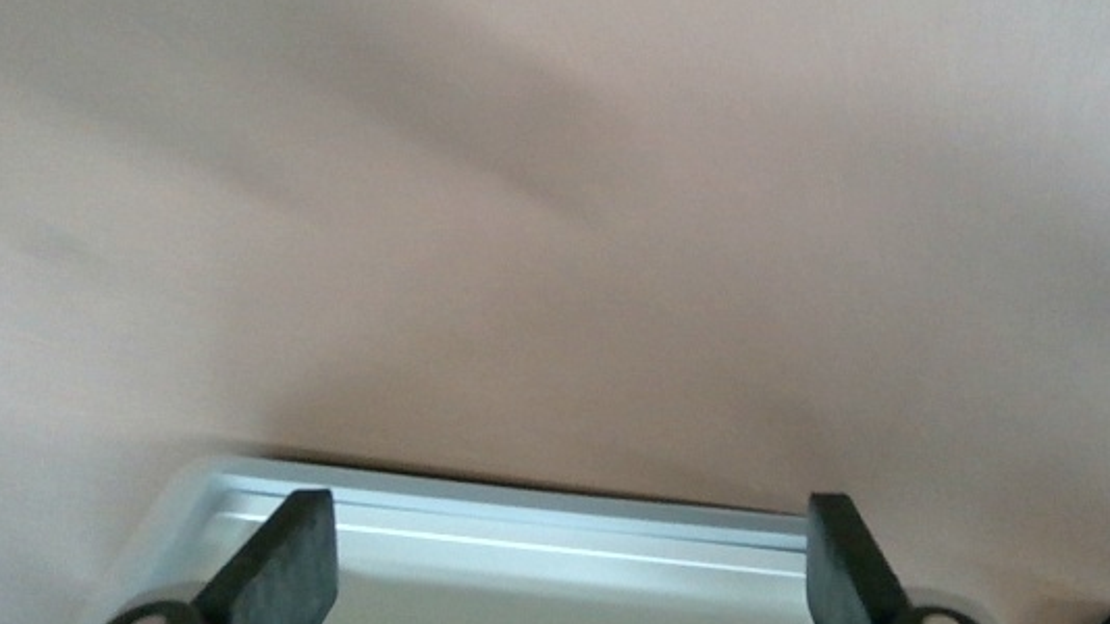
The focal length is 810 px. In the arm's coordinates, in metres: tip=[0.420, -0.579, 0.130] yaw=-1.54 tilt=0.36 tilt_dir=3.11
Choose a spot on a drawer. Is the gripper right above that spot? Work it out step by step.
Drawer: at (553, 558)
Where the gripper would land: (600, 238)
Gap right in the image ≈ -0.022 m
Gap up in the image ≈ -0.135 m
Image right, in the arm's axes = (cos(yaw), sin(yaw)) = (cos(-1.54), sin(-1.54)) = (0.031, -1.000)
Image up, in the arm's axes = (-sin(yaw), cos(yaw)) = (1.000, 0.031)
Move = gap right × image right + gap up × image up = -0.022 × (0.031, -1.000) + (-0.135) × (1.000, 0.031) = (-0.136, 0.018) m
Target = tip + move = (0.420, -0.579) + (-0.136, 0.018) = (0.284, -0.561) m
Distance to move = √((-0.136)² + 0.018²) = 0.137 m
Lined up (within 0.02 m)? 0.137 ≥ 0.02, so no
